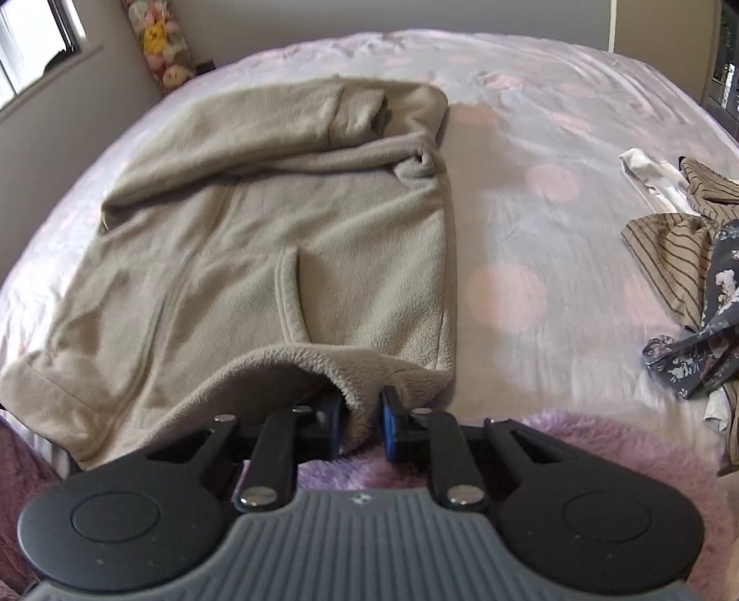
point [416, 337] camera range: 0.248 m
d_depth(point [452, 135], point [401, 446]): 0.339 m
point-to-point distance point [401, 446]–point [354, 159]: 0.352 m
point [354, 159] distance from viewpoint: 0.377 m
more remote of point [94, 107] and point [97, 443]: point [94, 107]
